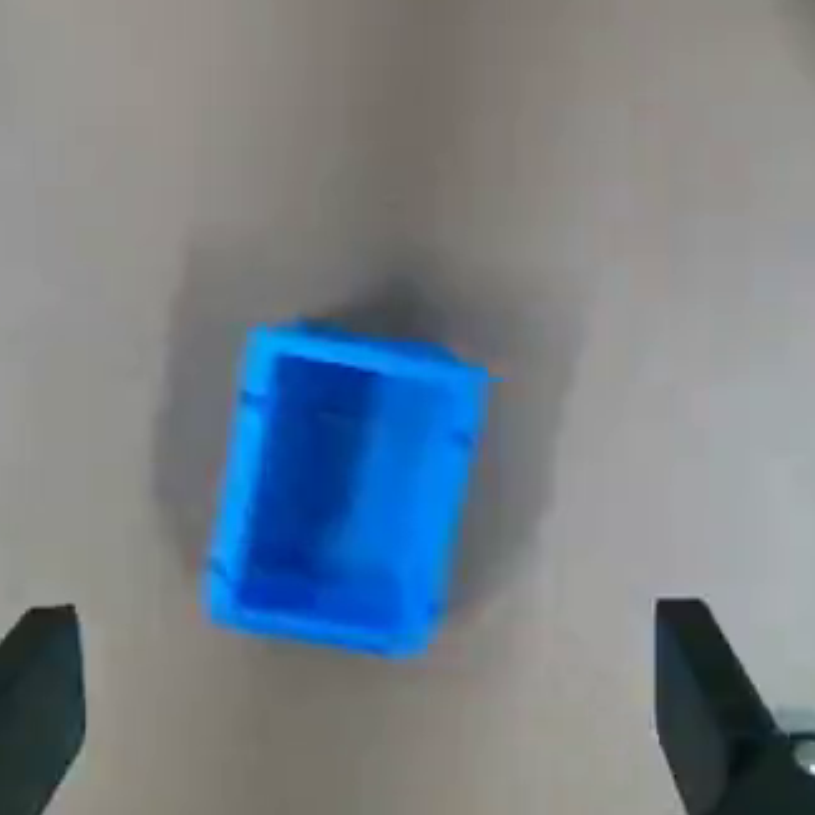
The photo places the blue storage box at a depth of 55 centimetres.
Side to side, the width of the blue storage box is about 11 centimetres.
